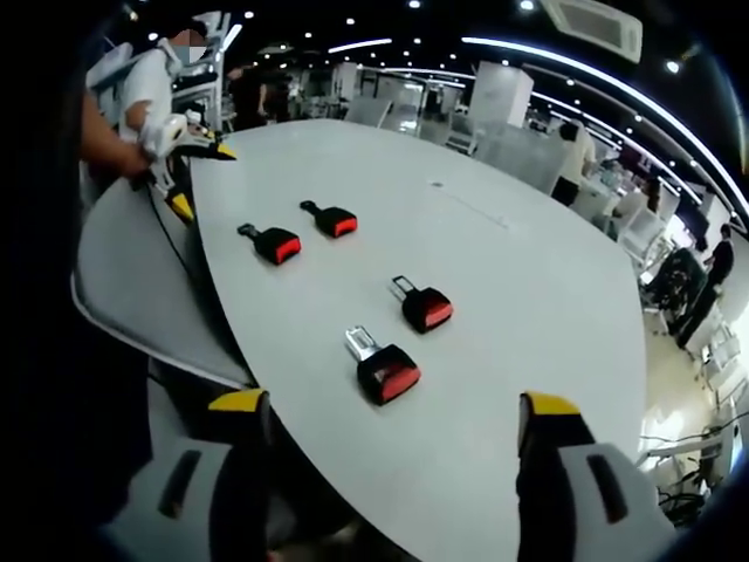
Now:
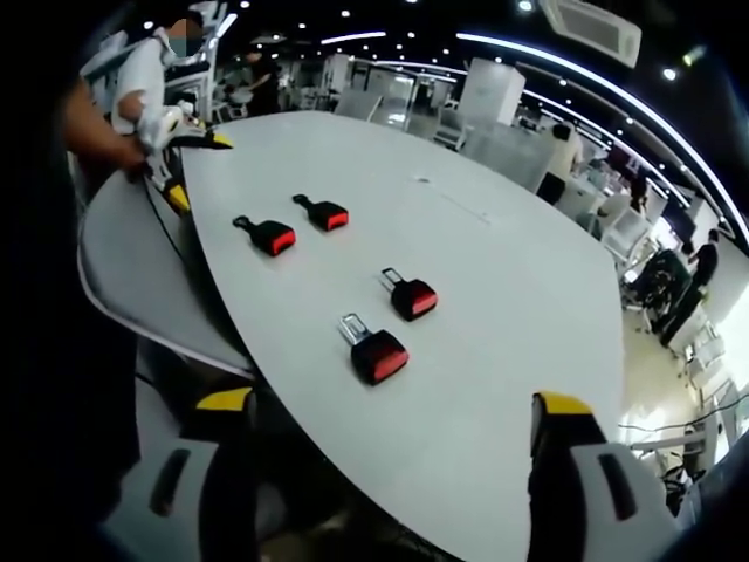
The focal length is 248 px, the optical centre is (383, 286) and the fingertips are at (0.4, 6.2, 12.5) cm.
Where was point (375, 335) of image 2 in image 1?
[383, 350]
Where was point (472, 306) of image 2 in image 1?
[489, 315]
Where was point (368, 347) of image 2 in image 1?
[375, 363]
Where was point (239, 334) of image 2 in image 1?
[238, 347]
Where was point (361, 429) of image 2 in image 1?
[366, 452]
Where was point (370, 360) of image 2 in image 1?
[378, 377]
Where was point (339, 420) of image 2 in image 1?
[343, 443]
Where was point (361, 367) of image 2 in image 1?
[368, 385]
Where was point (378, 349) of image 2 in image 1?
[387, 365]
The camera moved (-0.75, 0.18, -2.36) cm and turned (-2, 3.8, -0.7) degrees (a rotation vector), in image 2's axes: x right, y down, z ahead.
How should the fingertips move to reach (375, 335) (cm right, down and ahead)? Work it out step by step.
In image 1: (383, 350)
Lens distortion: small
With the camera's turn undone = (383, 350) rotated by (2, -3.8, 0.7) degrees = (366, 341)
Parallax in x = 366 - 375 = -9 px, too small to triangulate
Depth by eye ~ 26.6 cm
Right of the camera ~ -0.9 cm
Down from the camera ~ 5.4 cm
Offset = (right, down, depth) - fingertips = (-0.9, 5.4, 26.6) - (0.4, 6.2, 12.5) = (-1.3, -0.8, 14.1) cm
Between the fingers? no
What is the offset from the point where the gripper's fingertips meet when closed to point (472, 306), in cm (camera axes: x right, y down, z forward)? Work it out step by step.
In image 1: (489, 315)
Lens distortion: small
With the camera's turn undone = (489, 315) rotated by (2, -3.8, 0.7) degrees = (469, 307)
Parallax in x = 469 - 472 = -3 px, too small to triangulate
Depth by eye ~ 35.3 cm
Right of the camera ~ 13.3 cm
Down from the camera ~ 3.0 cm
Offset = (right, down, depth) - fingertips = (13.3, 3.0, 35.3) - (0.4, 6.2, 12.5) = (12.9, -3.2, 22.8) cm
Between the fingers? no
